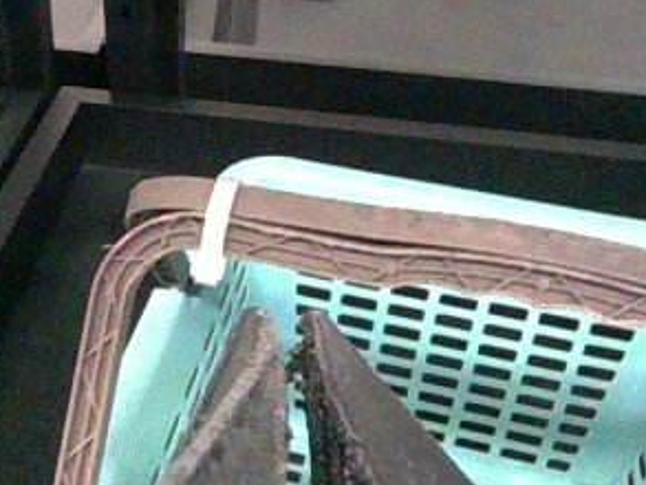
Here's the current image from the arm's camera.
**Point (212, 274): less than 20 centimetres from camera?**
Nope.

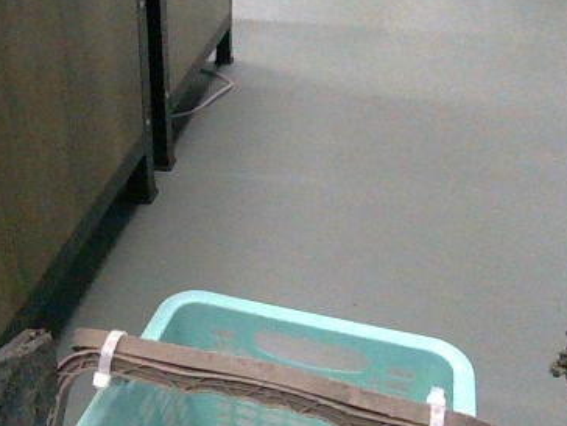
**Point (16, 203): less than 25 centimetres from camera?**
Nope.

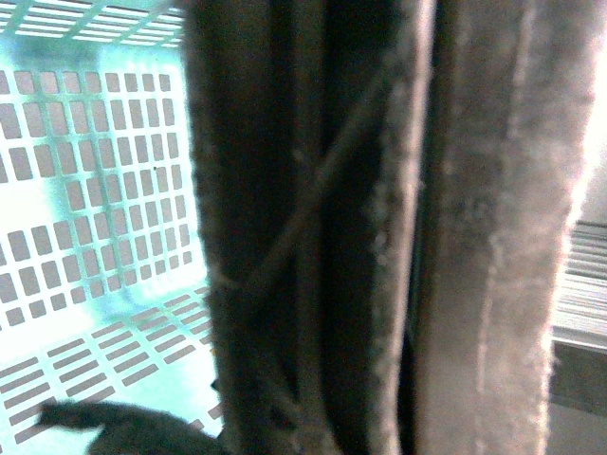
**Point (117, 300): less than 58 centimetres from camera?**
Yep.

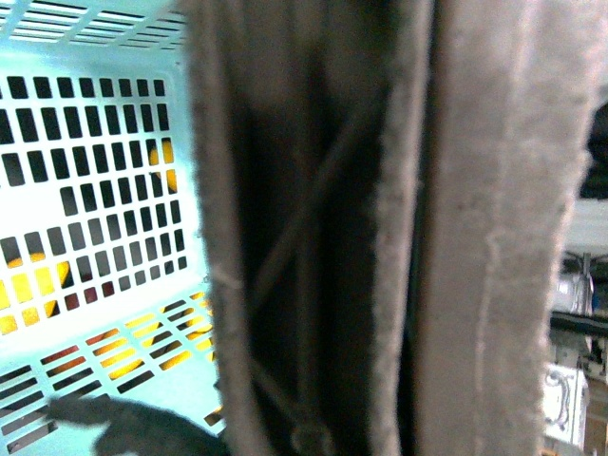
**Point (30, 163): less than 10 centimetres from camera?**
Nope.

